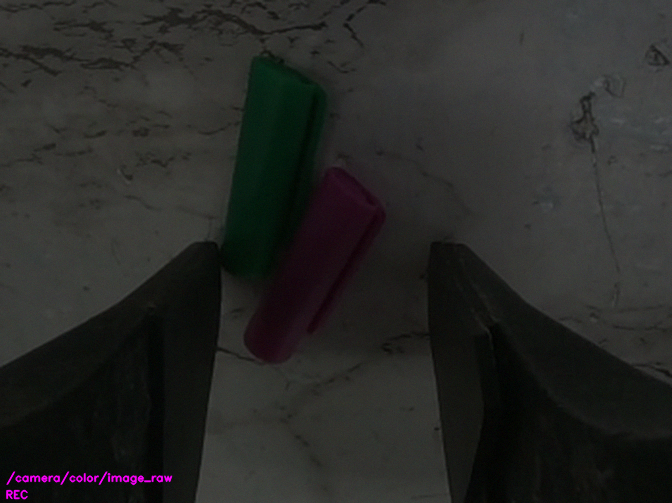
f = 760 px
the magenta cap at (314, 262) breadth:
14mm.
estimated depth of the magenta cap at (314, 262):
141mm.
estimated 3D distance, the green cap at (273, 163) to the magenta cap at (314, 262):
20mm.
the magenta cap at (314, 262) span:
40mm.
